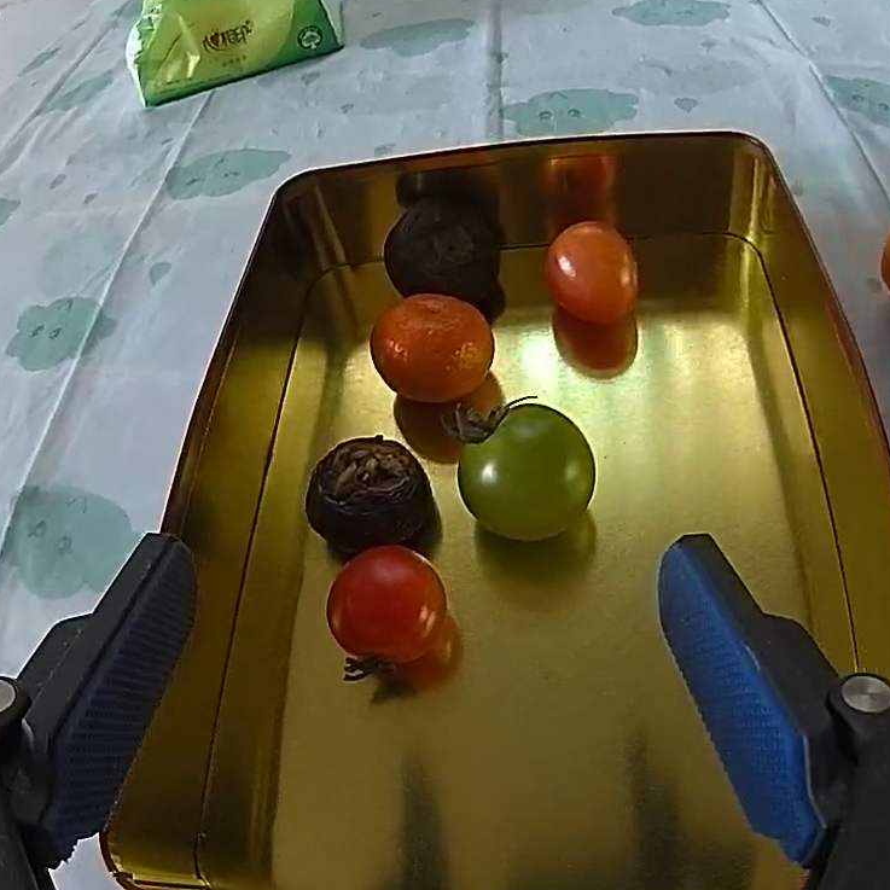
How far away does the green tomato at (529, 473) sit from the point where this was shot in meters? Digits only.
0.187
the green tissue pack or the dark wrinkled fruit at (368, 495) nearer to camera
dark wrinkled fruit
Am I right that the red tomato at (589, 261) is wider than 0.07m? Return a boolean.
False
gripper aperture needed for the green tomato at (529, 473) in meters? Digits only.
0.035
please estimate depth for the red tomato at (589, 261)
In meters, please. Digits only.
0.236
I want to know how far the green tissue pack at (254, 10) is from the red tomato at (589, 261). In meters, please. Digits only.
0.297
